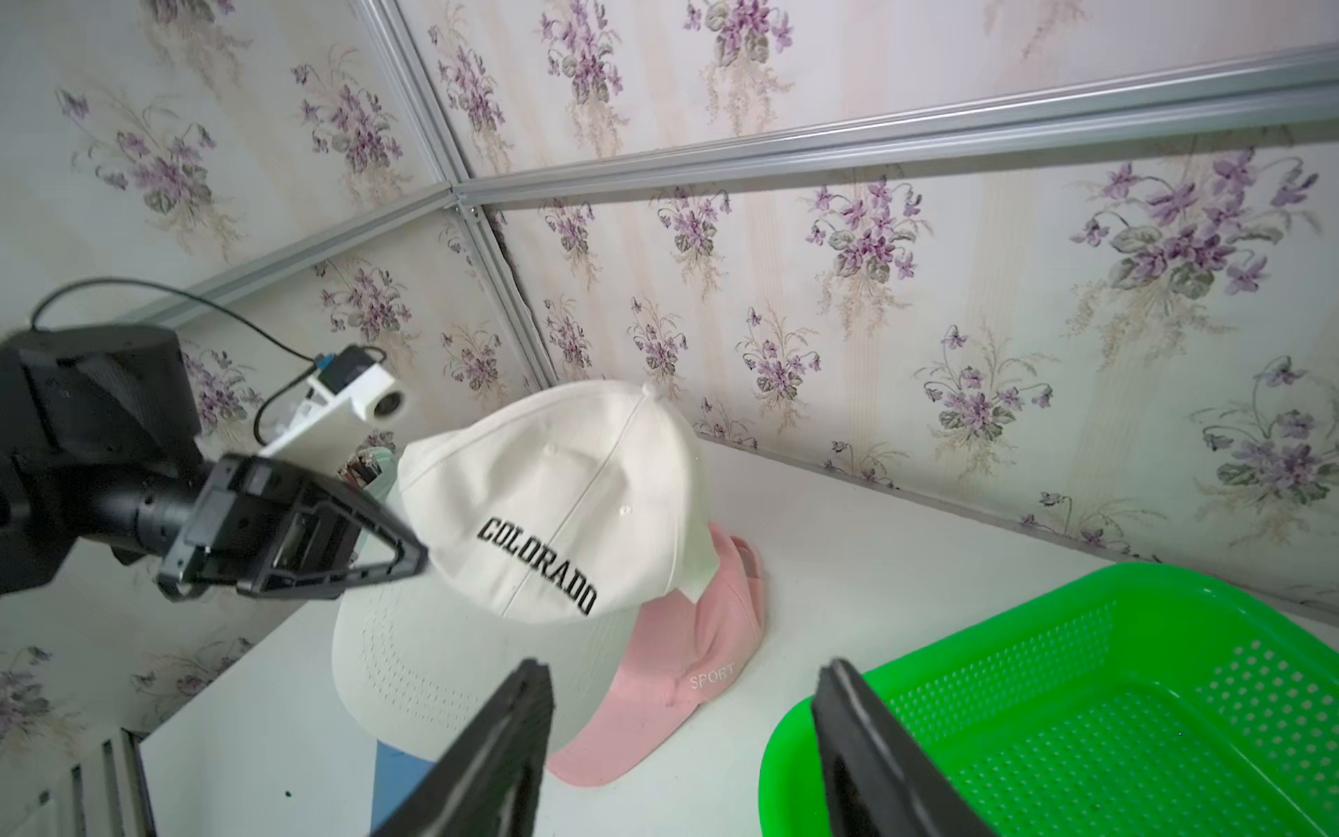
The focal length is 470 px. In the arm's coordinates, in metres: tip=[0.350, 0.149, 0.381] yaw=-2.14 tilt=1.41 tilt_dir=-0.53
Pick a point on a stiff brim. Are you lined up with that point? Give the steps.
Stiff brim: pixel (625, 730)
Going straight down, the gripper lands: below the picture
Gap right in the picture ≈ -0.133 m
Gap up in the picture ≈ 0.145 m
Picture right, in the arm's axes = (cos(yaw), sin(yaw)) = (cos(-2.14), sin(-2.14)) = (-0.539, -0.842)
Picture up, in the arm's axes = (-sin(yaw), cos(yaw)) = (0.842, -0.539)
Move = gap right × picture right + gap up × picture up = -0.133 × (-0.539, -0.842) + 0.145 × (0.842, -0.539) = (0.194, 0.034) m
New position = tip + move = (0.350, 0.149) + (0.194, 0.034) = (0.544, 0.183) m
Distance to move = √(0.194² + 0.034²) = 0.197 m
Lined up (within 0.02 m)? 0.197 ≥ 0.02, so no
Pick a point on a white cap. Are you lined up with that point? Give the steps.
White cap: pixel (555, 501)
Going straight down, the gripper lands: below the picture
Gap right in the picture ≈ -0.093 m
Gap up in the picture ≈ 0.149 m
Picture right, in the arm's axes = (cos(yaw), sin(yaw)) = (cos(-2.14), sin(-2.14)) = (-0.539, -0.842)
Picture up, in the arm's axes = (-sin(yaw), cos(yaw)) = (0.842, -0.539)
Move = gap right × picture right + gap up × picture up = -0.093 × (-0.539, -0.842) + 0.149 × (0.842, -0.539) = (0.176, -0.002) m
New position = tip + move = (0.350, 0.149) + (0.176, -0.002) = (0.526, 0.147) m
Distance to move = √(0.176² + (-0.002)²) = 0.176 m
Lined up (within 0.02 m)? 0.176 ≥ 0.02, so no
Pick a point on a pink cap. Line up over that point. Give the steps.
Pink cap: pixel (694, 643)
Going straight down, the gripper lands: below the picture
Gap right in the picture ≈ -0.056 m
Gap up in the picture ≈ 0.190 m
Picture right, in the arm's axes = (cos(yaw), sin(yaw)) = (cos(-2.14), sin(-2.14)) = (-0.539, -0.842)
Picture up, in the arm's axes = (-sin(yaw), cos(yaw)) = (0.842, -0.539)
Move = gap right × picture right + gap up × picture up = -0.056 × (-0.539, -0.842) + 0.190 × (0.842, -0.539) = (0.190, -0.055) m
New position = tip + move = (0.350, 0.149) + (0.190, -0.055) = (0.540, 0.094) m
Distance to move = √(0.190² + (-0.055)²) = 0.198 m
Lined up before the move (within 0.02 m)? 0.198 ≥ 0.02, so no
